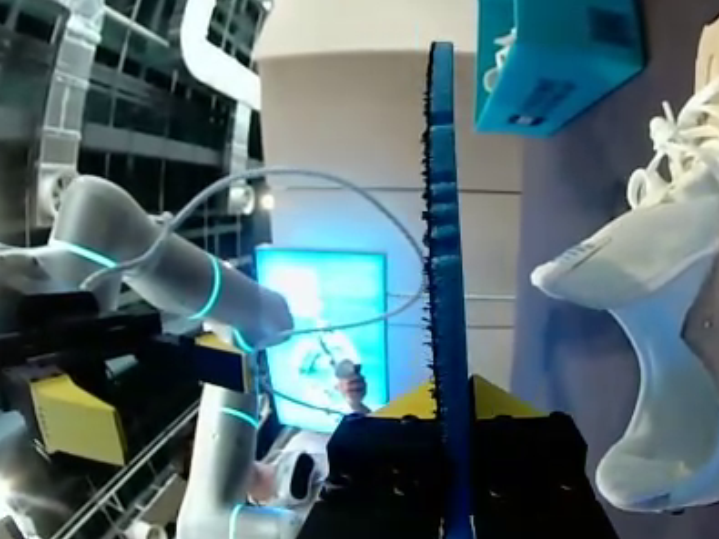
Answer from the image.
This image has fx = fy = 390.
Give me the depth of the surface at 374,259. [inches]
That's 68.5 in.

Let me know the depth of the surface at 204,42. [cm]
It's about 465.7 cm away.

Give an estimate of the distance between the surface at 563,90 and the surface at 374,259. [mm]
Close to 1387 mm.

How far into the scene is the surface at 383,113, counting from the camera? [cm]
About 170.1 cm.

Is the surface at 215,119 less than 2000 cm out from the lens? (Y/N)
Y

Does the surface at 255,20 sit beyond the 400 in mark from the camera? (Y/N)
N

